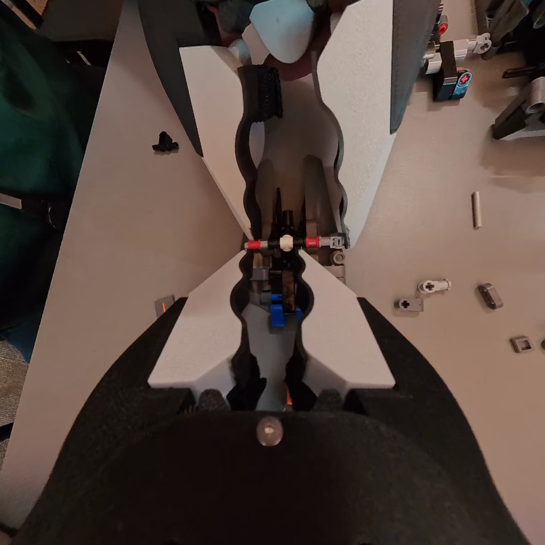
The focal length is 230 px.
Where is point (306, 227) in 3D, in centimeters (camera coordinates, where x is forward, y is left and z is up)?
(15.4, -2.3, 3.0)

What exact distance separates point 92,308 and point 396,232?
247 millimetres

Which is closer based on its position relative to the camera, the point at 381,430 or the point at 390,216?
the point at 381,430

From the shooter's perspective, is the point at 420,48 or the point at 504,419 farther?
the point at 504,419

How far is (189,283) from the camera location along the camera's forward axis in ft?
0.593

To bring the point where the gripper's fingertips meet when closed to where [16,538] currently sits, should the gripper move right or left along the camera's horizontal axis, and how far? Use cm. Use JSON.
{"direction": "left", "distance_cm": 4.4}

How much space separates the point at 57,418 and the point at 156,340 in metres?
0.195

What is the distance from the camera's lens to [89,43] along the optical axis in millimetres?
359

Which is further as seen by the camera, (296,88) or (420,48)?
(296,88)

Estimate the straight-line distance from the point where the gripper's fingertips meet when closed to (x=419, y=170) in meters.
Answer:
0.118

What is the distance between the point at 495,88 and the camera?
0.524ft

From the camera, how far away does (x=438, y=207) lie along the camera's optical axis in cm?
15.4

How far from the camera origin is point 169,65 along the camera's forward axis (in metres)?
0.094

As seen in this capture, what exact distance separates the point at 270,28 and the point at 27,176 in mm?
227

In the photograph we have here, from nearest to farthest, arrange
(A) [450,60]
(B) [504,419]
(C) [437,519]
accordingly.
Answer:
(C) [437,519], (B) [504,419], (A) [450,60]

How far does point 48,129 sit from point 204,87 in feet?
0.666

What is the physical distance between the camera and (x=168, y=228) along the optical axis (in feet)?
0.634

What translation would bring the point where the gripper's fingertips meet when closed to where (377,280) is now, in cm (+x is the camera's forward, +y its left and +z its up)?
(0.2, -7.0, -2.0)

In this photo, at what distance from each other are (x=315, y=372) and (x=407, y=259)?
0.120 m

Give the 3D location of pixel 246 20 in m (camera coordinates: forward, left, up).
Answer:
(0.087, 0.010, 0.096)

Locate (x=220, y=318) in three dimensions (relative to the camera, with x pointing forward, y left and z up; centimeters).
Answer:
(8.3, 1.9, -1.7)

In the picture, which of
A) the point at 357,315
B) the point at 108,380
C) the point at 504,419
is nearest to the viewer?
the point at 108,380

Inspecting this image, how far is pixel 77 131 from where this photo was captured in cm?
22.5

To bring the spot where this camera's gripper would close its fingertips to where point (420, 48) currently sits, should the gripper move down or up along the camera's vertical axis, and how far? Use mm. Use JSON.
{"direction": "up", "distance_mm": 59}

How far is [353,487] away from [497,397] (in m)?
0.147

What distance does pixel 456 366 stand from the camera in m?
0.137

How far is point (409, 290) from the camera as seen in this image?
0.149 meters
